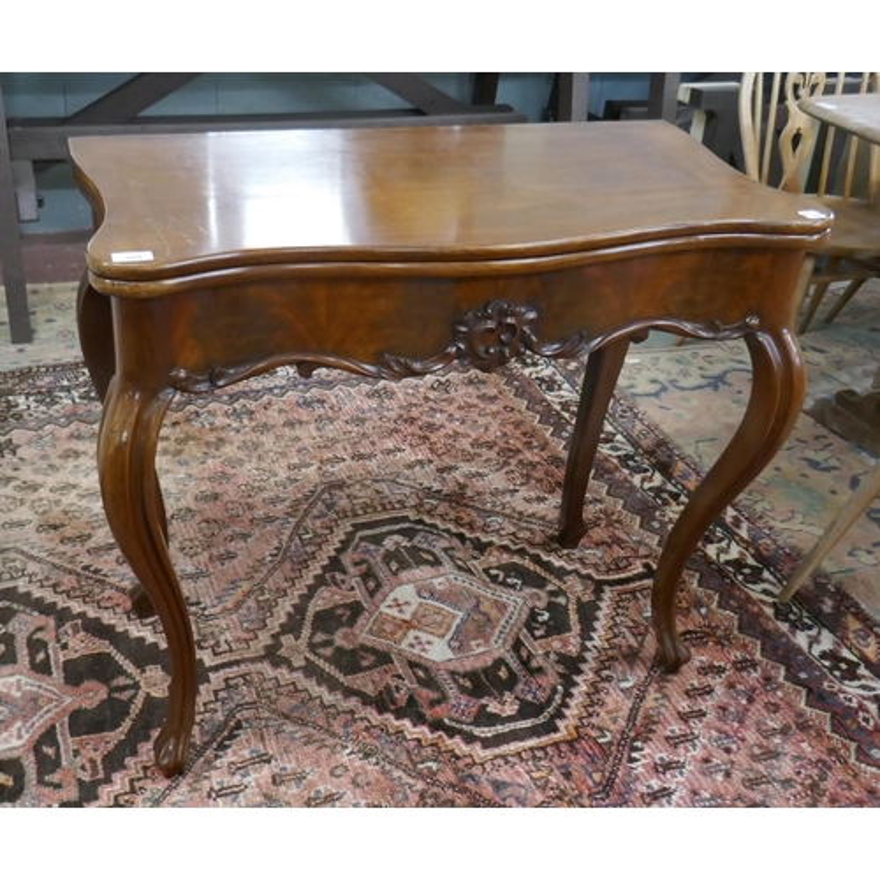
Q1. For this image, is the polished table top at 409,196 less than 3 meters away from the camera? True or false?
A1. True.

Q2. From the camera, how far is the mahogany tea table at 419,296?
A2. 1.70 meters.

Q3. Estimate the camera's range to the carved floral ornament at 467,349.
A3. 1.75 meters.

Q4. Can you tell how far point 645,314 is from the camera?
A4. 1.82 meters.

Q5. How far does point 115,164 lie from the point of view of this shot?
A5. 1.87 meters.

